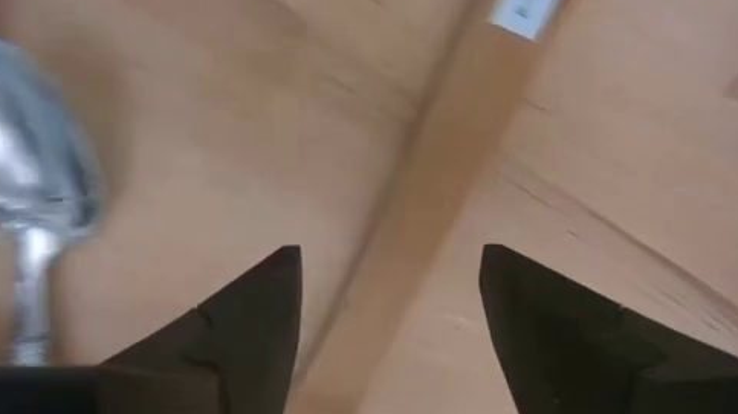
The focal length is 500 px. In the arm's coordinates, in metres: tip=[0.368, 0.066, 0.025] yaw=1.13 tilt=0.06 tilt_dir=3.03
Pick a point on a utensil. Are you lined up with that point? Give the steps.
Utensil: pixel (14, 161)
Going straight down, the gripper lands at: (391, 207)
Gap right in the picture ≈ -0.090 m
Gap up in the picture ≈ 0.020 m
Picture right, in the arm's axes = (cos(yaw), sin(yaw)) = (cos(1.13), sin(1.13)) = (0.427, 0.904)
Picture up, in the arm's axes = (-sin(yaw), cos(yaw)) = (-0.904, 0.427)
Move = gap right × picture right + gap up × picture up = -0.090 × (0.427, 0.904) + 0.020 × (-0.904, 0.427) = (-0.057, -0.073) m
Target = tip + move = (0.368, 0.066) + (-0.057, -0.073) = (0.311, -0.007) m
Length of the move = √((-0.057)² + (-0.073)²) = 0.093 m
Lined up (within 0.02 m)? 0.093 ≥ 0.02, so no
